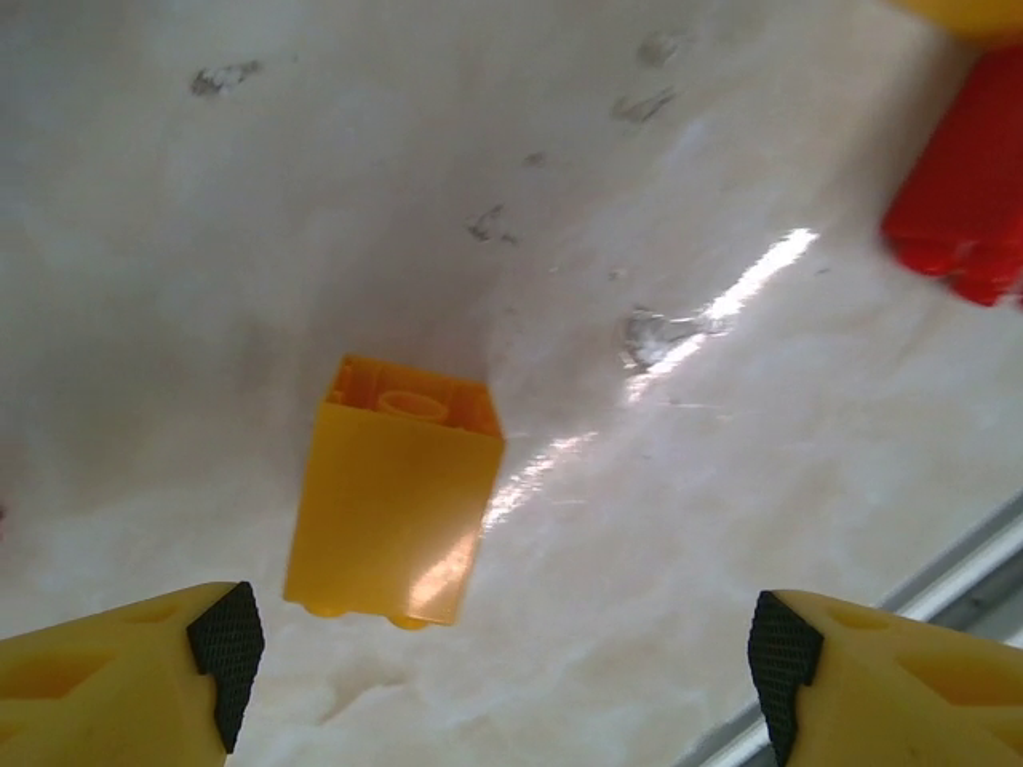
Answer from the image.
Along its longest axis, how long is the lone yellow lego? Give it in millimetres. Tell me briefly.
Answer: My estimate is 48 mm.
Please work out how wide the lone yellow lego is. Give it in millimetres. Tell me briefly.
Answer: Around 31 mm, I'd say.
